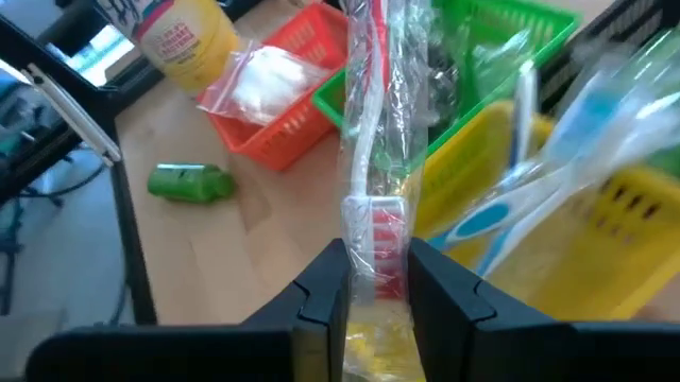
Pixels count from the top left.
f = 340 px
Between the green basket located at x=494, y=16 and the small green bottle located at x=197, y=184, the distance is 29.2 centimetres.
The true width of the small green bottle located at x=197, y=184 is 3.8 centimetres.
